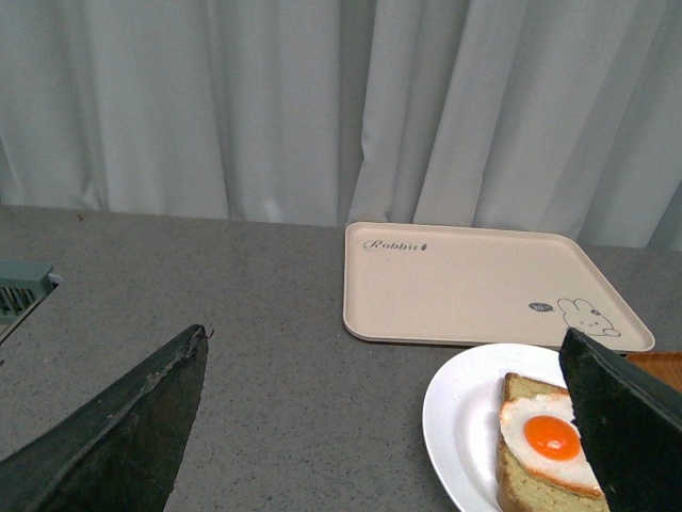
depth from camera for the spot at (x=225, y=18)
Answer in millimeters. A rough figure will do. Number only.
547
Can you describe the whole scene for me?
A grey speckled surface stretches out in front of a pale grey curtain, with most of the items on the right side. There is a beige tray with a rabbit drawing, and nearer to me a white plate holding a slice of bread with a fried egg on top. Two dark gripper fingers reach in from the lower corners, and a grey-green slotted object is partly visible at the left edge.
camera to the spot at (x=525, y=488) longer than camera to the spot at (x=350, y=106)? True or false?
False.
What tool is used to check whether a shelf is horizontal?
A spirit level
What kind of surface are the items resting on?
They are resting on a flat, dark grey speckled surface.
Depth order question: does the plate at (x=458, y=411) come after the spot at (x=399, y=299) going away from the camera? True or false?
False.
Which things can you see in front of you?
I can see a white plate with egg-topped bread, a beige rabbit tray, part of a brown wooden item, a grey-green slotted object and a grey curtain.
